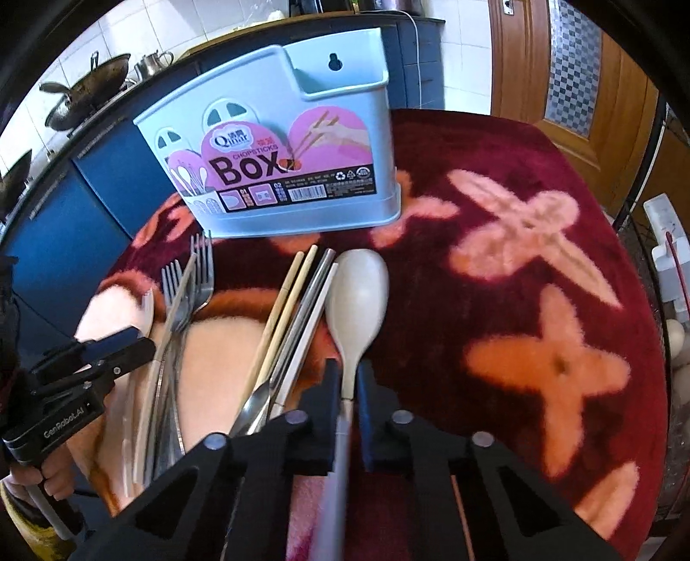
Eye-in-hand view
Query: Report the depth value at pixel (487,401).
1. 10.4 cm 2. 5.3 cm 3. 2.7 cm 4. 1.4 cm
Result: 1
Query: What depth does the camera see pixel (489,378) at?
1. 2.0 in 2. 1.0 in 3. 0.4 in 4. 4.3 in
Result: 4
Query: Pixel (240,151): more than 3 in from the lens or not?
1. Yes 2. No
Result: 1
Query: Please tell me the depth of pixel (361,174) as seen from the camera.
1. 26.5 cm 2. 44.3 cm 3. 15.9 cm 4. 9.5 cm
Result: 3
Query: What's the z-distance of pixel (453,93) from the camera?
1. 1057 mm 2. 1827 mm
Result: 1
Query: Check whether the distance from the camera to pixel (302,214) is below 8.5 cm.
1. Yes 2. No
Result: 2
